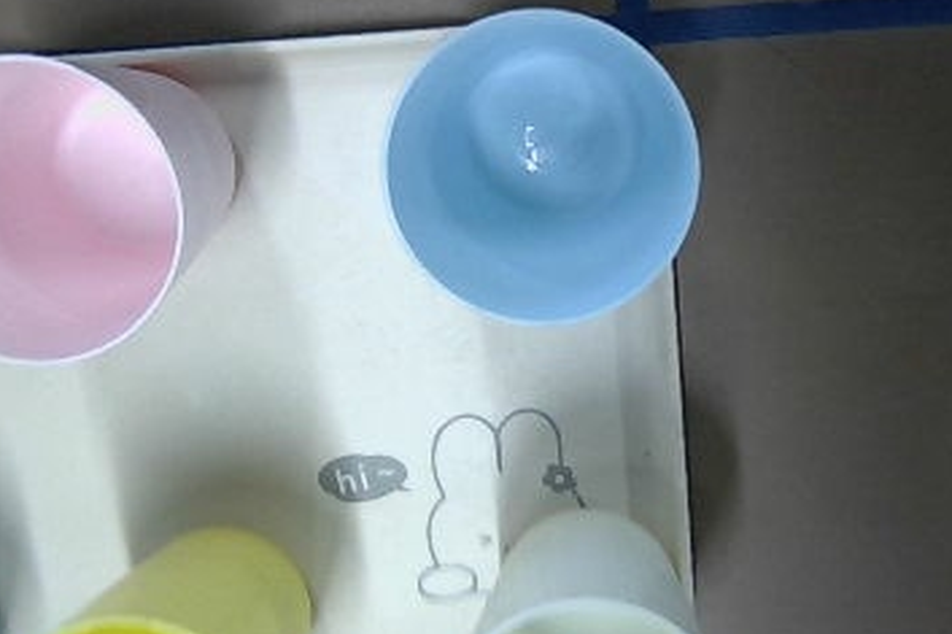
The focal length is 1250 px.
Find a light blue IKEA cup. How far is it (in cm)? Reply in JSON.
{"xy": [543, 171], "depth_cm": 38.4}
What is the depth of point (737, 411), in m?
0.403
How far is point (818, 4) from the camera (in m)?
0.376
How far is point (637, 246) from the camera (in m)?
0.328
